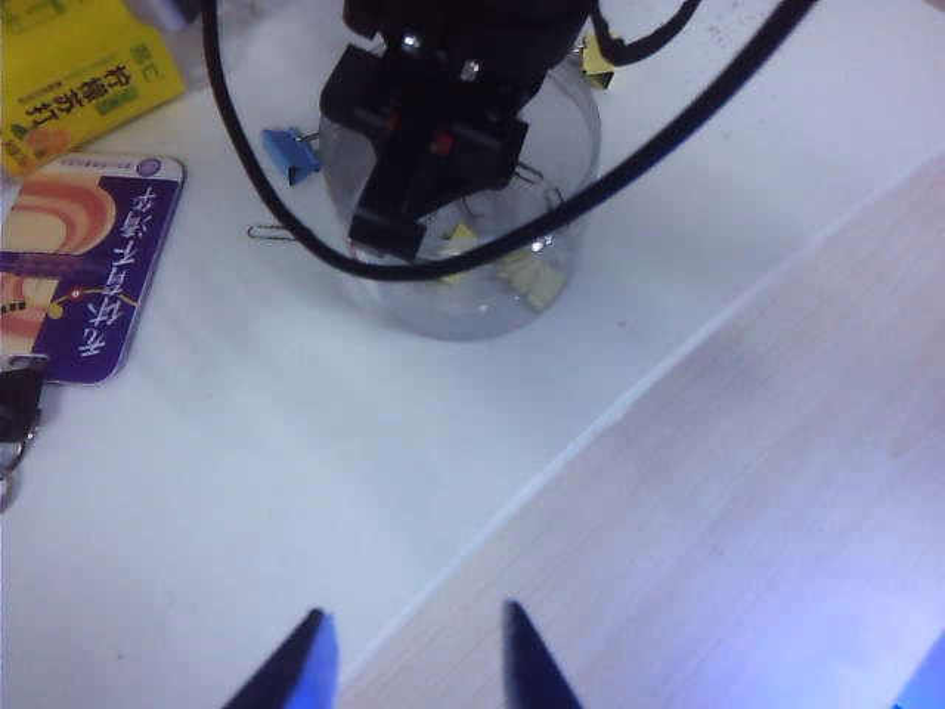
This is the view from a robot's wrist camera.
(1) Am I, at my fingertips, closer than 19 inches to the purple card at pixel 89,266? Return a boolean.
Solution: True
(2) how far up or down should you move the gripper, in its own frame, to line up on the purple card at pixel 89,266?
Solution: Down by 0.9 inches
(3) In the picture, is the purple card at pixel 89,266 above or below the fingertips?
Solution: Above
